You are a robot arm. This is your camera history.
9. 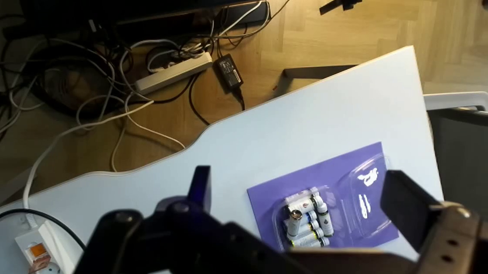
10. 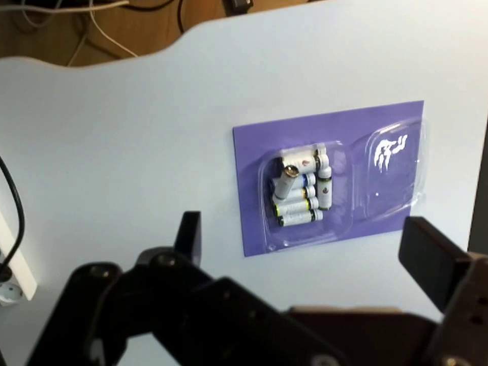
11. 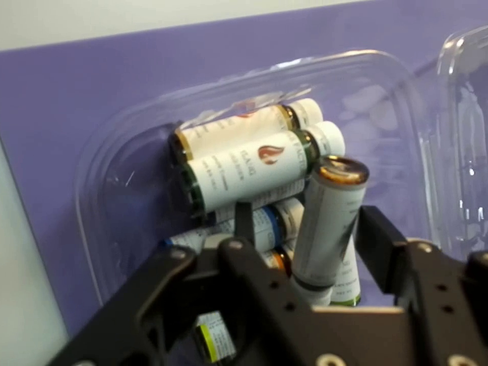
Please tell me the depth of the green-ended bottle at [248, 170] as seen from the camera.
Approx. 16.0 cm

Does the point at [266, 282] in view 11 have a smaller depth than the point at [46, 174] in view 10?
Yep

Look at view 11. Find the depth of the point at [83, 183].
Approx. 17.4 cm

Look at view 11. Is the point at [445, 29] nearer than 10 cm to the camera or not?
Nope

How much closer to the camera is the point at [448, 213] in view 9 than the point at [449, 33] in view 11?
12.7 cm

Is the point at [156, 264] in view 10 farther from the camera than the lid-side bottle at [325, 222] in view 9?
Nope

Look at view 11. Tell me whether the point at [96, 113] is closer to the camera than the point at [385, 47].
Yep

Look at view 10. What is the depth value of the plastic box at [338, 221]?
Approx. 70.2 cm

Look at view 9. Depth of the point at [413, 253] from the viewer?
Approx. 81.1 cm

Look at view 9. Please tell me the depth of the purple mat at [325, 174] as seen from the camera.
Approx. 71.5 cm

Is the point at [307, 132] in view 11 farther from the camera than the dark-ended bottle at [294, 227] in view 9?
Nope

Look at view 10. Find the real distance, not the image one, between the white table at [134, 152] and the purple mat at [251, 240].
Approx. 26.1 cm

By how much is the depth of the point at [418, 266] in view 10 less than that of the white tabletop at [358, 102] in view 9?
55.7 cm

